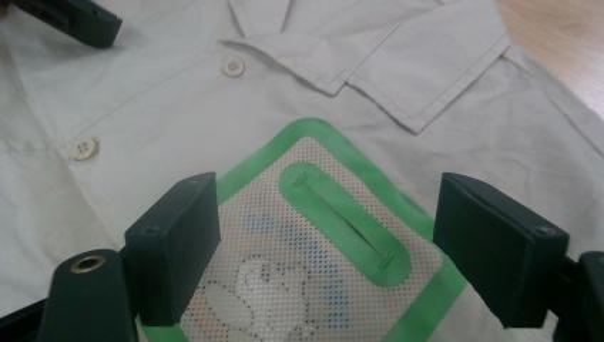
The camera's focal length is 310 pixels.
distance from camera to the spot at pixel [154, 315]? Report lengths in centimetres.
Answer:
6.6
distance from camera to the spot at pixel [61, 54]? Report lengths in centimetres.
Answer:
16.2
distance from camera to the spot at pixel [398, 47]? Report lengths in centimetres.
Answer:
15.6
distance from camera to the spot at pixel [571, 166]? Report lengths in centimetres.
Answer:
12.3
distance from camera to the spot at pixel [305, 104]? Report lengths in centimetres.
Answer:
14.3
distance from camera to the spot at pixel [265, 49]? Report lengths in centimetres.
Answer:
15.0
Estimate depth: the spot at pixel [393, 33]. Report lengths in centimetres.
Answer:
16.0
